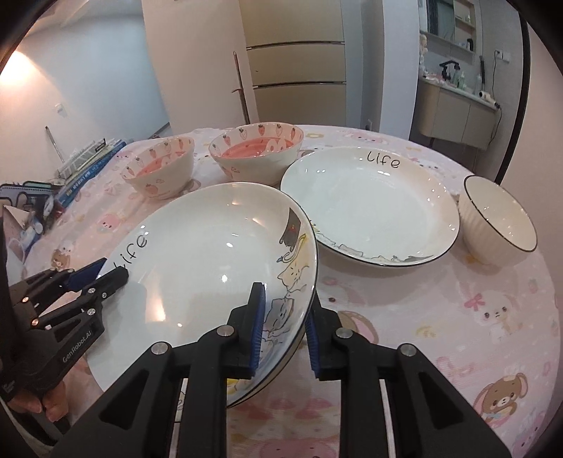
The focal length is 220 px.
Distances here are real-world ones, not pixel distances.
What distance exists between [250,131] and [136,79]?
346.9 cm

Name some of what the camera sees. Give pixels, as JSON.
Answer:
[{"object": "white ribbed bowl", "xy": [496, 218]}]

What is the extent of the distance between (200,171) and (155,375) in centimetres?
33.0

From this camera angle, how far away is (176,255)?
0.631 ft

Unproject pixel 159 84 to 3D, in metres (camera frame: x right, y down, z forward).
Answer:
(-1.036, -1.289, 1.299)

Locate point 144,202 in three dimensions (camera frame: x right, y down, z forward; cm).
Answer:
(-21.5, -5.1, 28.9)

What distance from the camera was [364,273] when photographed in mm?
177

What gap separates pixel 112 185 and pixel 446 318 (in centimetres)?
58.8

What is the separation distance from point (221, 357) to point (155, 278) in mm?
151

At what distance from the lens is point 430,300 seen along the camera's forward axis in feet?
0.487

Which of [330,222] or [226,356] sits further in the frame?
[330,222]

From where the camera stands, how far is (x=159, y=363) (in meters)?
0.057

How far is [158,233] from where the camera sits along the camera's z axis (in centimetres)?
19.8

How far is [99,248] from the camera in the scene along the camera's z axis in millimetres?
229

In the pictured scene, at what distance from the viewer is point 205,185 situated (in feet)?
0.966

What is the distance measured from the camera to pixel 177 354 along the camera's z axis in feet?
0.222

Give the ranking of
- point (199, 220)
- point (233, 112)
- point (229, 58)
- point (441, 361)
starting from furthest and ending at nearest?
point (233, 112) > point (229, 58) > point (199, 220) > point (441, 361)

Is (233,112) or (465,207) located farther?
(233,112)
